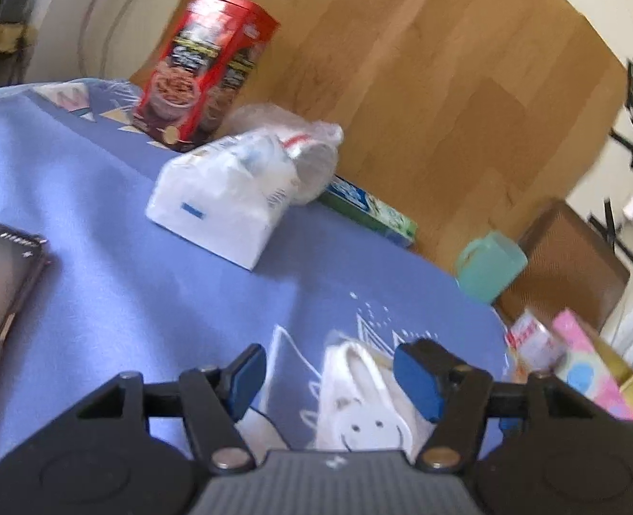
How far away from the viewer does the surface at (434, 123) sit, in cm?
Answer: ~52 cm.
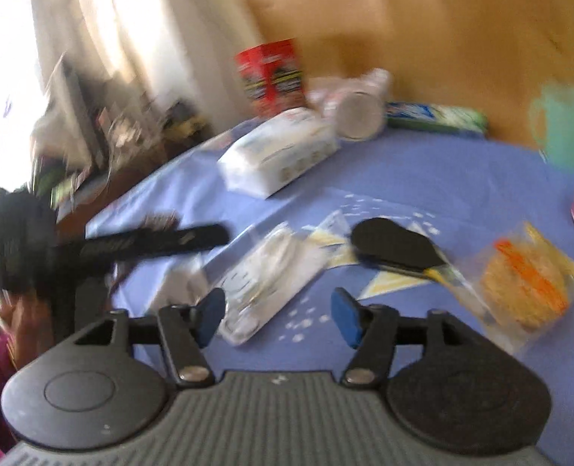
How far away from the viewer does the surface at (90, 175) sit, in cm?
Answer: ~64 cm.
